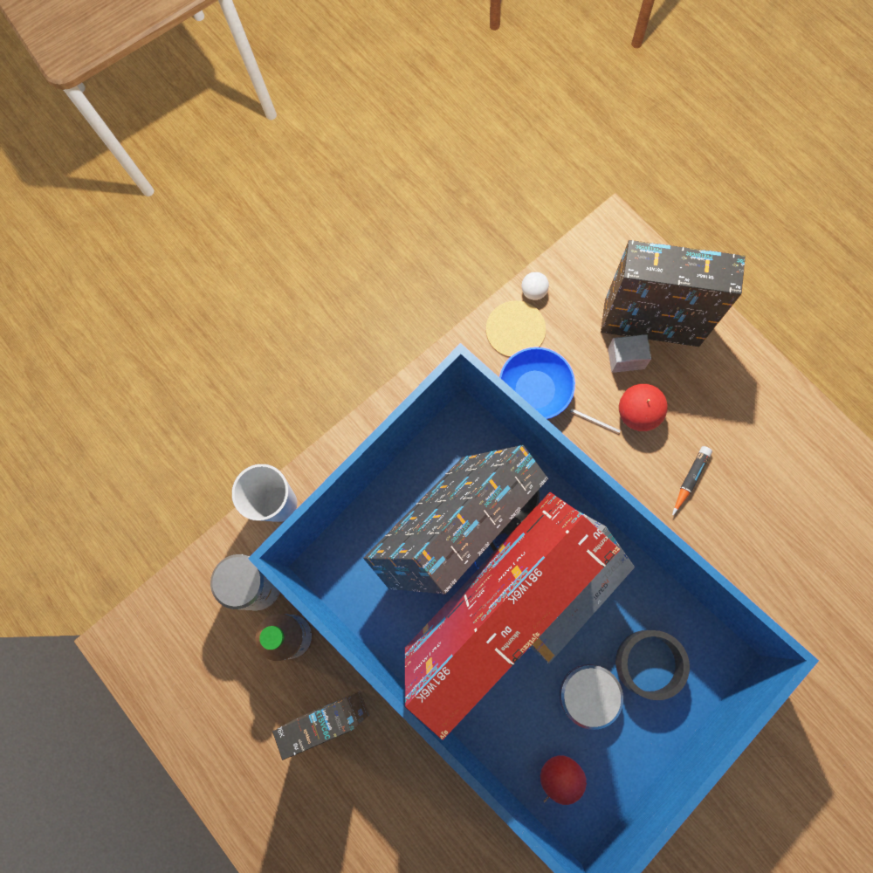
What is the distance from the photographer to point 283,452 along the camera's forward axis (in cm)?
193.3

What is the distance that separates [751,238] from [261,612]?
151.1cm

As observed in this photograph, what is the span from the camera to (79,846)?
2.808 ft

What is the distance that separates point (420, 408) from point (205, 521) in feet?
3.144

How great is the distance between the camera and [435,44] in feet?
7.114

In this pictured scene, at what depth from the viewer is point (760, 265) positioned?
1982 mm

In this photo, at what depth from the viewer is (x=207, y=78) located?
85.76 inches

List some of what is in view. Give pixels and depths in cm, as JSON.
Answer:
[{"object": "box", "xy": [320, 725], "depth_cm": 98.6}, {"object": "bottle", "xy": [284, 636], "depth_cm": 107.1}]

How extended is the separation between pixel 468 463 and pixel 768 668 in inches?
19.08

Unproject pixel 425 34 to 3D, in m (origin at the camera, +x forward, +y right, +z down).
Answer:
(2.176, -0.029, -1.082)

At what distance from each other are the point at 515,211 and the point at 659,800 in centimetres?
145.0

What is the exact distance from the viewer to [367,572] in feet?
3.935

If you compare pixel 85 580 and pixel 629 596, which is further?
pixel 85 580

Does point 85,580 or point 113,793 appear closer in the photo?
point 113,793

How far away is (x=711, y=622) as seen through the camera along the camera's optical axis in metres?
1.160

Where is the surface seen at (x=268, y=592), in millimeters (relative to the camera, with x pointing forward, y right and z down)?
(1133, -235, 218)

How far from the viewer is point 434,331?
1.984m

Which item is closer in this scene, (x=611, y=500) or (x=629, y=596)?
(x=611, y=500)
